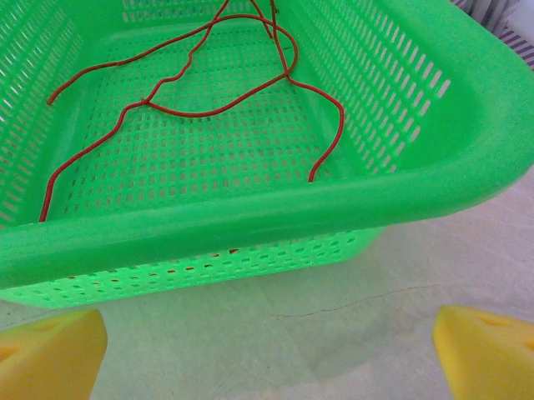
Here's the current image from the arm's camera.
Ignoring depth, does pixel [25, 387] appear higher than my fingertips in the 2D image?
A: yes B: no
B: no
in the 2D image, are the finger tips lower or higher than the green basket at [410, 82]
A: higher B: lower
B: lower
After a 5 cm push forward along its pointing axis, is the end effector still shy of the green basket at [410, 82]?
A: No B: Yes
B: Yes
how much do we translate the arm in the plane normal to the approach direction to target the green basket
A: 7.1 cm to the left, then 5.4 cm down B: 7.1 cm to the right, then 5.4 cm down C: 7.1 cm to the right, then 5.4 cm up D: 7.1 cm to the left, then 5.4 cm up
C: 7.1 cm to the right, then 5.4 cm up
